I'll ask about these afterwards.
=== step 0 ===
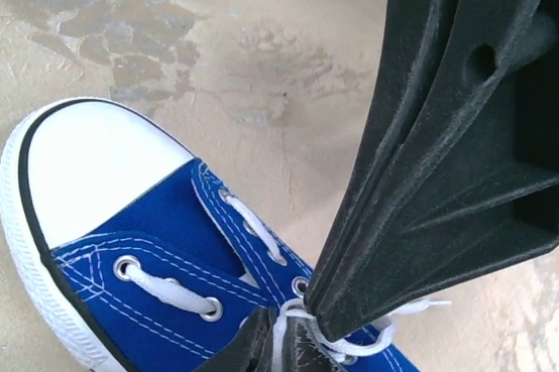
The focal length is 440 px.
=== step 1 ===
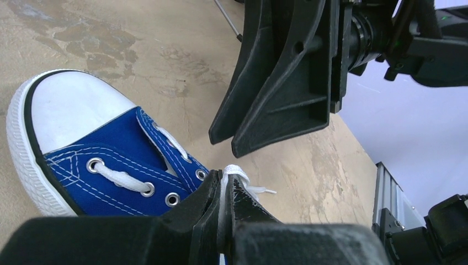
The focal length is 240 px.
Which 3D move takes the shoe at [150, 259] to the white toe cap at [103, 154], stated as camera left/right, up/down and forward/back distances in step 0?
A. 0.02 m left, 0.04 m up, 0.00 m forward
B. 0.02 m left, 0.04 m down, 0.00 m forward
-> A.
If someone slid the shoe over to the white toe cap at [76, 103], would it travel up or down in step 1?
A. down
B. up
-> B.
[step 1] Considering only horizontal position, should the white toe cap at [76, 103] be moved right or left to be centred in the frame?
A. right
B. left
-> A.
